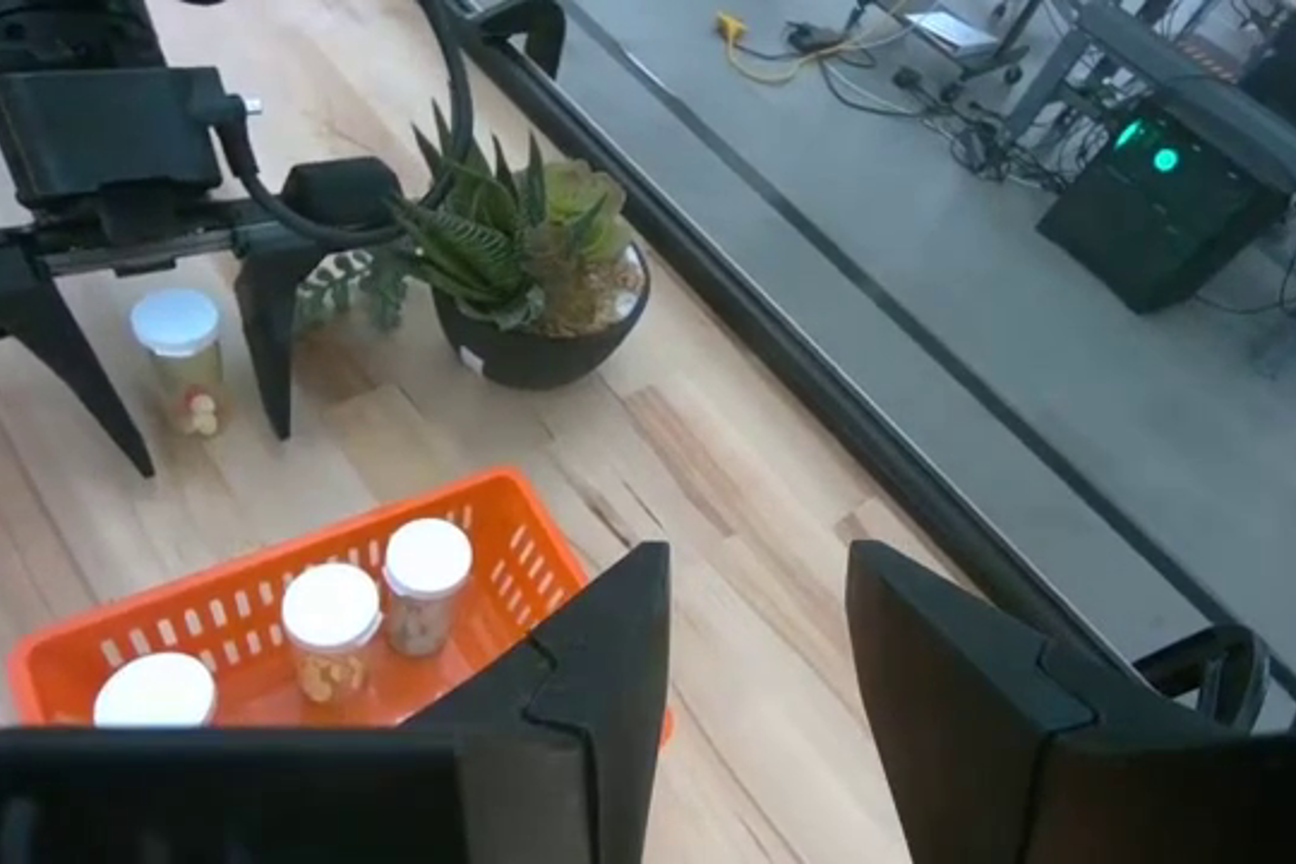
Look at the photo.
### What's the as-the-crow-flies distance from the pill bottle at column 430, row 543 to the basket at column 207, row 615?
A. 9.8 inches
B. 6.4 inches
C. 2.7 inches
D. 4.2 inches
C

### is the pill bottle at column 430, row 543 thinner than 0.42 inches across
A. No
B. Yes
A

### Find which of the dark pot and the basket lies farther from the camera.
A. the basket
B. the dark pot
B

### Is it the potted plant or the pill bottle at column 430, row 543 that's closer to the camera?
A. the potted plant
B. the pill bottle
B

